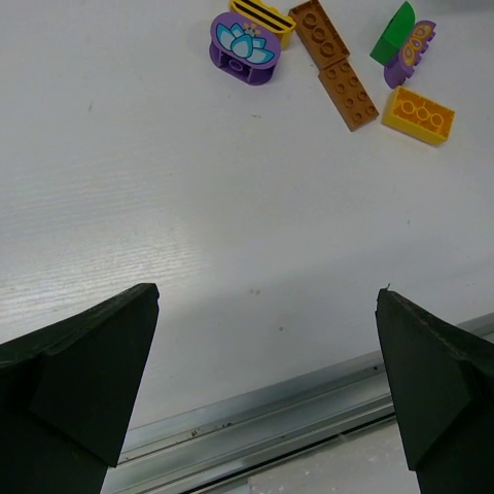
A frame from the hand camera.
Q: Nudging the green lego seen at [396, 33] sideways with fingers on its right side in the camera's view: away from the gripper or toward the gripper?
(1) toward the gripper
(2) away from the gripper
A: (1) toward the gripper
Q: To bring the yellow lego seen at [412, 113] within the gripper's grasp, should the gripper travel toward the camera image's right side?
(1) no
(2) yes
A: (2) yes
